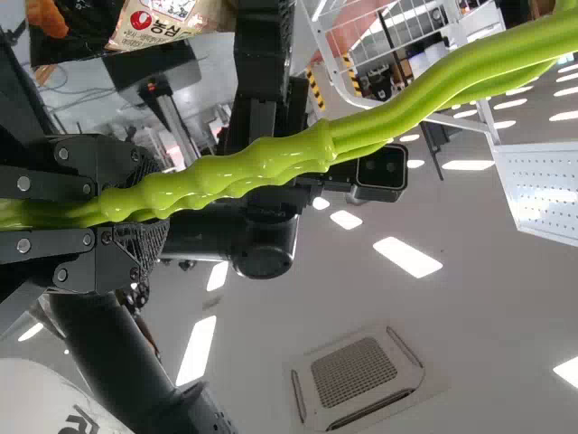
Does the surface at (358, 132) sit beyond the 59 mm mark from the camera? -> yes
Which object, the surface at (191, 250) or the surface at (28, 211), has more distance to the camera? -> The surface at (191, 250) is farther.
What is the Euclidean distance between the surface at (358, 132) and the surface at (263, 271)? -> Roughly 301 mm in a straight line.
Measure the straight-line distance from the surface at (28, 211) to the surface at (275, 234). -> ~276 mm
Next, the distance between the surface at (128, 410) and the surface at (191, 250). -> Straight line: 208 mm.
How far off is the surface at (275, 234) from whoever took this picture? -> It's 383 mm away.
